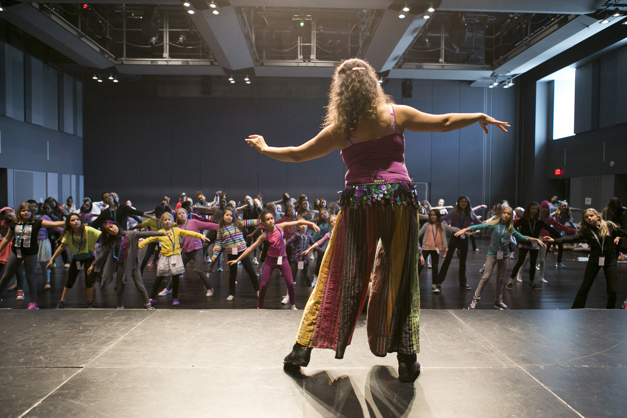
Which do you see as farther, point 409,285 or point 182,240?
point 182,240

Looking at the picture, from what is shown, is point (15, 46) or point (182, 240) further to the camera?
point (15, 46)

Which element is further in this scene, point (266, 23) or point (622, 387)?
point (266, 23)

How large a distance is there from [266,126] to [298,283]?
1092 centimetres

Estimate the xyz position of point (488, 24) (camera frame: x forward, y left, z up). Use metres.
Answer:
(13.60, -5.80, 6.11)

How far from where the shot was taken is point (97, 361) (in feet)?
7.06

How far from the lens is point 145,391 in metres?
1.84

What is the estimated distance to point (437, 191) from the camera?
1741 centimetres

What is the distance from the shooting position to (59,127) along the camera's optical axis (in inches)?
597

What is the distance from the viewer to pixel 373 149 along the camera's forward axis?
1945 millimetres

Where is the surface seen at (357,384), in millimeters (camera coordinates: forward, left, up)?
(1922, -207, -820)

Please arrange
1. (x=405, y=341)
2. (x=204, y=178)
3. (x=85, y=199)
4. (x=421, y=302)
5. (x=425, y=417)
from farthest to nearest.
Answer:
(x=204, y=178)
(x=85, y=199)
(x=421, y=302)
(x=405, y=341)
(x=425, y=417)

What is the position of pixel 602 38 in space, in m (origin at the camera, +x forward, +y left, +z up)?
(12.19, -8.56, 5.05)

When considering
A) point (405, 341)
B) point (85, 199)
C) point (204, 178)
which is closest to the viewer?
point (405, 341)

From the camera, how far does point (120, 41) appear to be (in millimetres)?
13352

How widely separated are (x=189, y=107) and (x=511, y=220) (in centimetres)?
1434

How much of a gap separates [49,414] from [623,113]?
14.7 metres

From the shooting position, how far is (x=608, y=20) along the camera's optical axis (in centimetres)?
947

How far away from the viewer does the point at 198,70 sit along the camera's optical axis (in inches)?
558

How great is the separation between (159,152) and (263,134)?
438 centimetres

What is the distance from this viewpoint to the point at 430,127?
1967 mm

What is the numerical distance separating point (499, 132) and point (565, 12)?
26.8 feet

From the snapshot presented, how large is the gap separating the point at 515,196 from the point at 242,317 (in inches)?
672
